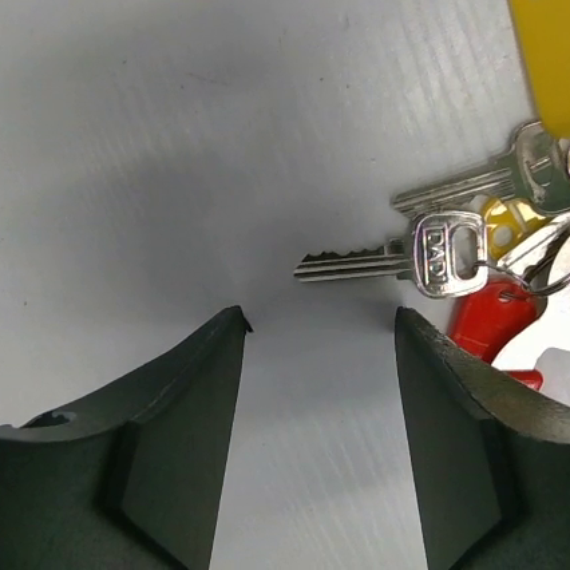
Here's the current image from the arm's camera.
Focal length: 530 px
<question>Reading the image from right to left, which do you come to first, the silver key at (424, 258) or the yellow tag at (565, 4)?</question>
<answer>The yellow tag</answer>
<question>If an object sitting exactly at the photo's centre swapped places with the silver key at (424, 258), which way would that object move, right or left?</question>
<answer>Right</answer>
